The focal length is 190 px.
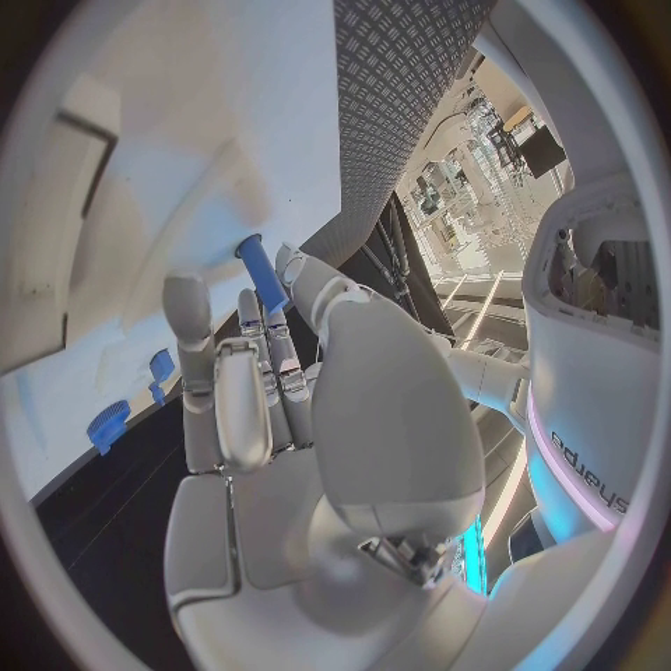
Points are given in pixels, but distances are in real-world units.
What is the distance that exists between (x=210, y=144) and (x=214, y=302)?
4.98 inches

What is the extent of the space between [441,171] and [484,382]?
3347 millimetres

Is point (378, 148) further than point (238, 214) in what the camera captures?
Yes

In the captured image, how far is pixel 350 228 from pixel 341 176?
0.575 ft

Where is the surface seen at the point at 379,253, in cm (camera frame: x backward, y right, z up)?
(-70.4, 20.0, 25.7)

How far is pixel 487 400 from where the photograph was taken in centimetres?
32.7

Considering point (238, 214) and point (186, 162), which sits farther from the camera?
point (238, 214)

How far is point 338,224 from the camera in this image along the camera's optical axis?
24.9 cm

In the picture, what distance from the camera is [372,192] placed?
0.219 meters

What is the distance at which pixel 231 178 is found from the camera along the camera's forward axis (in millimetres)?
67

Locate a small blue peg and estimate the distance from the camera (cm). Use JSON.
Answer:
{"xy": [262, 270], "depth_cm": 11.1}

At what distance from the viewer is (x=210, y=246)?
9.0 cm

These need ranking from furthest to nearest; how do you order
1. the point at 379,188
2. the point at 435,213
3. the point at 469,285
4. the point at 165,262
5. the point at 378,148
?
1. the point at 469,285
2. the point at 435,213
3. the point at 379,188
4. the point at 378,148
5. the point at 165,262

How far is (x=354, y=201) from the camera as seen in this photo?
8.41 inches

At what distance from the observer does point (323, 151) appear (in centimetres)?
9.7

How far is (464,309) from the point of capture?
3561 millimetres

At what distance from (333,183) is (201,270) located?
0.118 metres

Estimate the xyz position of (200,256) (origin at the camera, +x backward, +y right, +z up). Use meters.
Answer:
(-0.088, -0.072, 0.035)
